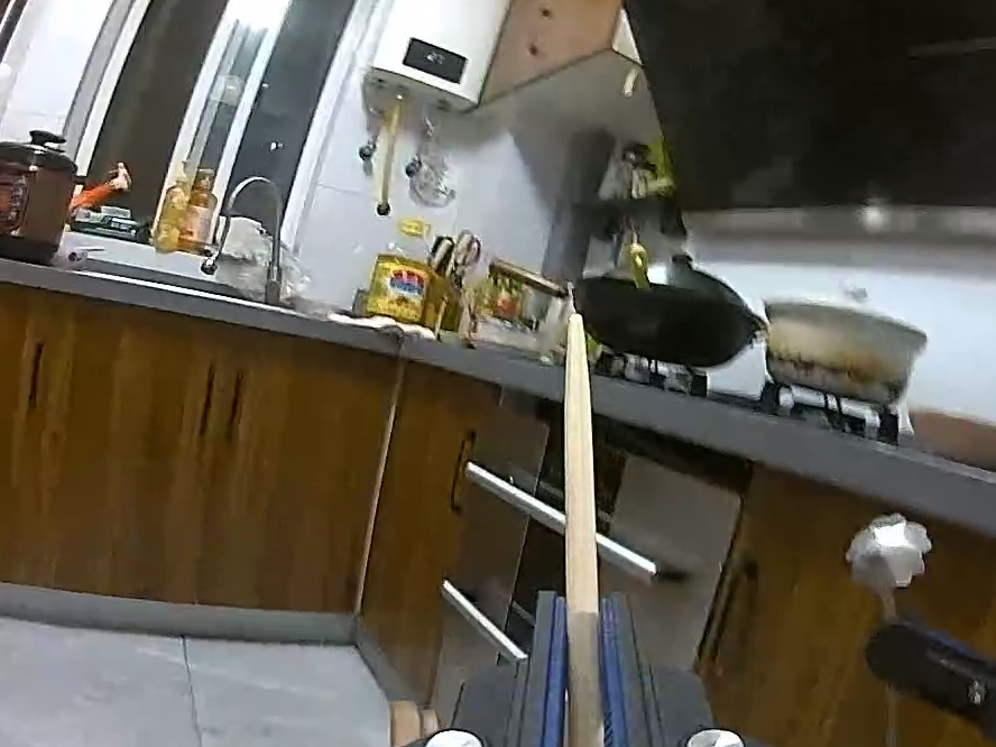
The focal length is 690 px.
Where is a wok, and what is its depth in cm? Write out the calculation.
Location: (688, 319)
Endpoints: (659, 360), (678, 256)
Size in pixels = √((678 - 659)² + (360 - 256)²) = 106 px
Real size ≈ 19.0 cm
Depth = focal length · real size / size in pixels = 690 · 19.0 / 106 = 123.7 cm
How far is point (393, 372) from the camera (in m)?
1.555
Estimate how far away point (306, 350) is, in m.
1.434
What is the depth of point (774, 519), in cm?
66.5
